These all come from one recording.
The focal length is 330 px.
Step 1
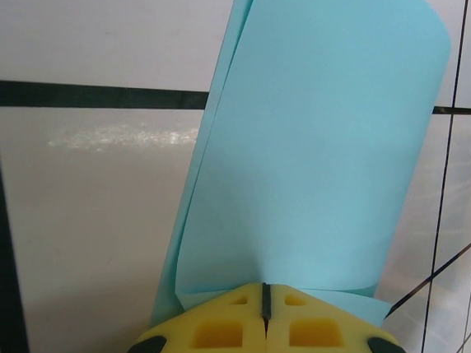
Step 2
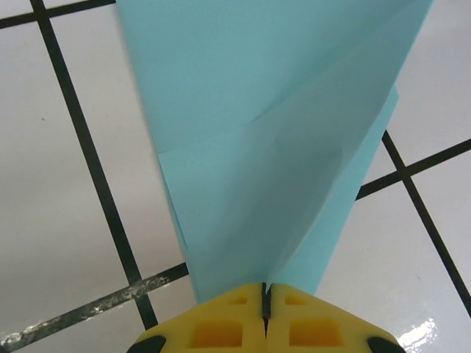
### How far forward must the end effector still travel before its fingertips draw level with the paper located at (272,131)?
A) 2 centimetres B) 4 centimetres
B) 4 centimetres

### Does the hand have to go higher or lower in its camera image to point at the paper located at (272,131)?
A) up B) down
A) up

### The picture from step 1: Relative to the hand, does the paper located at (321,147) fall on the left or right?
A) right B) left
A) right

